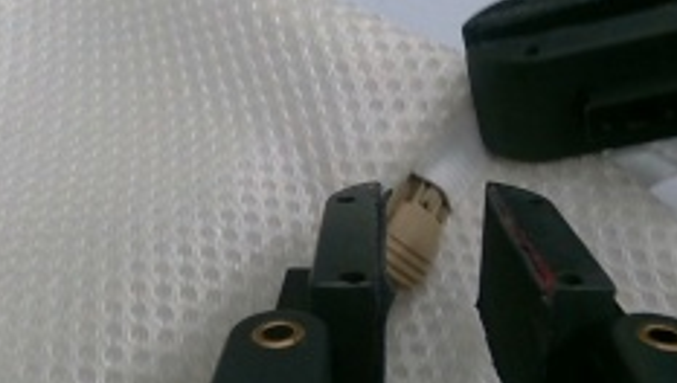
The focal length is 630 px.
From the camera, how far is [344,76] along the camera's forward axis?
143 millimetres

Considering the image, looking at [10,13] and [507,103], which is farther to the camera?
[10,13]

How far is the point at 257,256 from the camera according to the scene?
126mm

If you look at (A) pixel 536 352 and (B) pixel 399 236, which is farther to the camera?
(B) pixel 399 236

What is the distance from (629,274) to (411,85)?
0.197 ft

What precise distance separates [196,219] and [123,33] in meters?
0.07

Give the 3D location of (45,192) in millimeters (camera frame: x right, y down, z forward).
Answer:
(-65, 0, 143)

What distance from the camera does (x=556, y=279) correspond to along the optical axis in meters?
0.07

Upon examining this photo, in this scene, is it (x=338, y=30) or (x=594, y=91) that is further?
(x=338, y=30)

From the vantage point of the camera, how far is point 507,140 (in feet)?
0.40

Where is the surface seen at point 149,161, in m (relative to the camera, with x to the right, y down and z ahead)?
(-0.042, -0.007, 0.145)

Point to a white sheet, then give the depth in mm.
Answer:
(265, 71), 154 mm

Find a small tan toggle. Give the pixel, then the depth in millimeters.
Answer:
(411, 233), 116 millimeters

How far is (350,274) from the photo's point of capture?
77 mm

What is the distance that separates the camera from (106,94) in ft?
0.53

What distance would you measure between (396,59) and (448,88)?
0.046ft

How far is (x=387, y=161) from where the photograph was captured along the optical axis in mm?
132

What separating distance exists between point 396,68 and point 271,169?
0.116 feet

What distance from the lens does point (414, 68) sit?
0.14 m

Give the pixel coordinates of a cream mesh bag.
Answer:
(45, 143)
